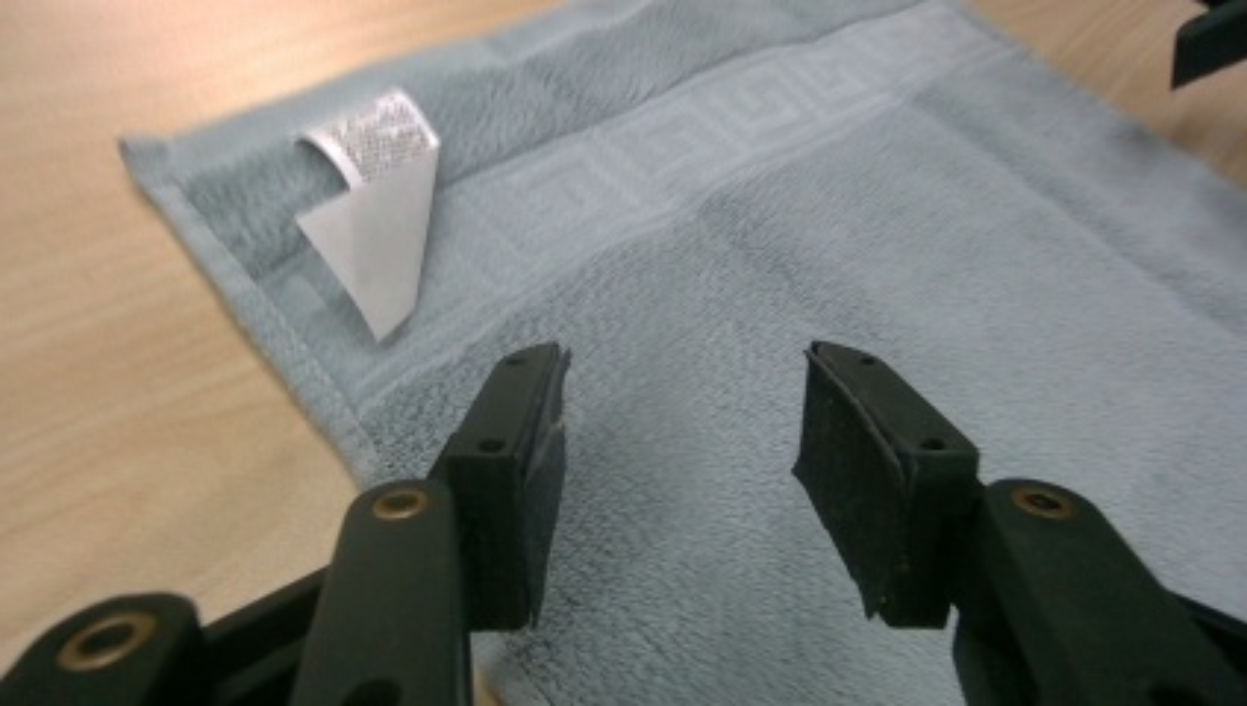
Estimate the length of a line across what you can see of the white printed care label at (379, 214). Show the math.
Real size ≈ 2.8 cm
Endpoints: (318, 206), (428, 221)
Size in the image = √((428 − 318)² + (221 − 206)²) = 111 px
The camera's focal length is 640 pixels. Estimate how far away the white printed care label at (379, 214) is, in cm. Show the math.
Distance from the camera = focal length × real size ÷ size in the image = 640 × 2.8 ÷ 111 = 16.1 cm
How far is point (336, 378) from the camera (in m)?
0.144
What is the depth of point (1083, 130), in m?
0.272
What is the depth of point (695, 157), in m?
0.211
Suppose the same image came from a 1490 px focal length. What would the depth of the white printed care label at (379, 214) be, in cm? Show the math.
Distance from the camera = focal length × real size ÷ size in the image = 1490 × 2.8 ÷ 111 = 37.6 cm
